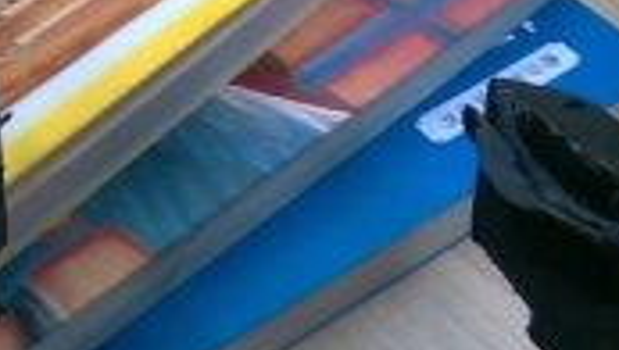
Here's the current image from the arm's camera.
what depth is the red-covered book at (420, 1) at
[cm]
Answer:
Somewhere near 16.9 centimeters.
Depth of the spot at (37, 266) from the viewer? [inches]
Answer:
Roughly 4.9 inches from the viewpoint.
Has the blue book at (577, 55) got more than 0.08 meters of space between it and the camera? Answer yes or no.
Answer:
Yes
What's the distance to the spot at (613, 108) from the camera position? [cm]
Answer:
Maybe 18.9 centimeters.
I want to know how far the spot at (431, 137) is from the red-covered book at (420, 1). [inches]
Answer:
The distance is about 1.1 inches.
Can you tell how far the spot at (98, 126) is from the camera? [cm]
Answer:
Approximately 12.0 centimeters.
